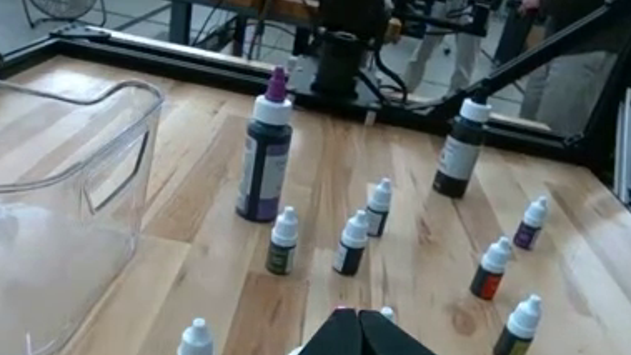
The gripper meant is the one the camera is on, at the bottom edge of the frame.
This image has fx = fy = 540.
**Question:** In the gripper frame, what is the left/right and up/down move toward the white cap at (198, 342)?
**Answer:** 2.5 in left, then 2.8 in down

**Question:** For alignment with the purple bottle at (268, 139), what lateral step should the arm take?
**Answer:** 1.8 in left

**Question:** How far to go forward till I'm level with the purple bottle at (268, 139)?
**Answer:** approximately 12.0 in

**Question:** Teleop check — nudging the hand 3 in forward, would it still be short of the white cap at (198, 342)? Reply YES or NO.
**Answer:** YES

